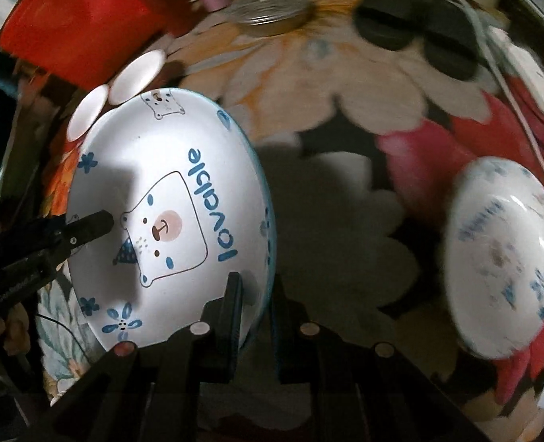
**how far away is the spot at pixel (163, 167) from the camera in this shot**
~0.152 meters

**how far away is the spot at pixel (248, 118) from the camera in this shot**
~0.273 meters

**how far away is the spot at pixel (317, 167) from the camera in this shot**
~0.242 meters

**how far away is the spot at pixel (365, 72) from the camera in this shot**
~0.249 meters

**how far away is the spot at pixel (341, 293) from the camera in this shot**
~0.213 meters

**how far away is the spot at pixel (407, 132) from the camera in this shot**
~0.225 meters

